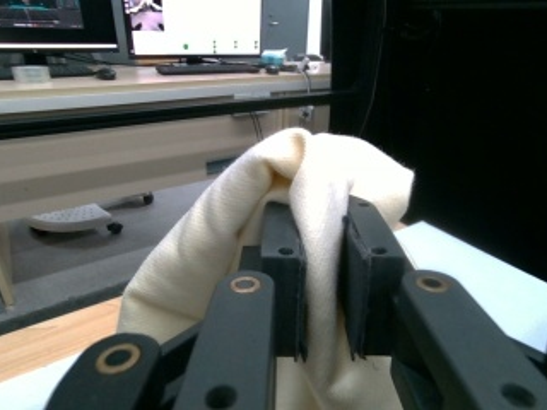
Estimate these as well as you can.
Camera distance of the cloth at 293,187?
10cm
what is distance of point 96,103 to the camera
120cm
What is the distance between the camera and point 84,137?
128cm
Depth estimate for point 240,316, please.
6cm
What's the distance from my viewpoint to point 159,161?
146cm
